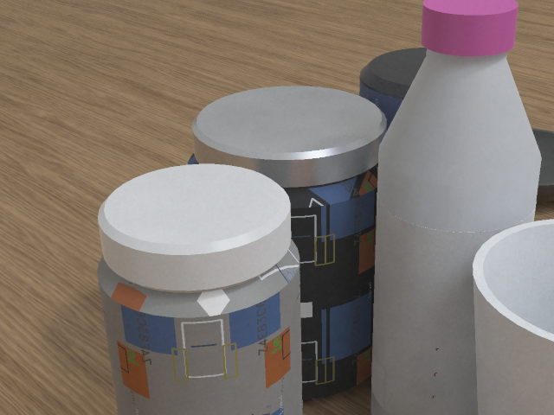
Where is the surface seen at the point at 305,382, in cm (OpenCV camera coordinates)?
(1.2, 7.2, 34.4)

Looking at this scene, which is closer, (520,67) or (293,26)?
(520,67)

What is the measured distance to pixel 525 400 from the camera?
0.23 m

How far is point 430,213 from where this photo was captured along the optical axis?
0.28 meters

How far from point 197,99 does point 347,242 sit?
40.3cm

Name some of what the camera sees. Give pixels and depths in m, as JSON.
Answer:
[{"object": "bottle", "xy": [446, 206], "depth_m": 0.273}]

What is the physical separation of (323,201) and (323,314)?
0.05 meters

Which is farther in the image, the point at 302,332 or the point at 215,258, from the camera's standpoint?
the point at 302,332

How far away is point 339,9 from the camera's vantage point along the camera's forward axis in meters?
0.95

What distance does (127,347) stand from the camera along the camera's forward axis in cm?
23.6

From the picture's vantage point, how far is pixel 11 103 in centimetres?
70.4

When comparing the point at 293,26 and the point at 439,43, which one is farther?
the point at 293,26

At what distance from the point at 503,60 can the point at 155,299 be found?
135mm

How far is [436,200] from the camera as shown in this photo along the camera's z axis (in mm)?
273

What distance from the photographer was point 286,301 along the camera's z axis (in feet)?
0.78

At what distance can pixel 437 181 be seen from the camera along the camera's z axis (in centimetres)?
27.0

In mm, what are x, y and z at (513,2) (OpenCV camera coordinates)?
(76, -66, 269)

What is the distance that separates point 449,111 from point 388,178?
0.03 m
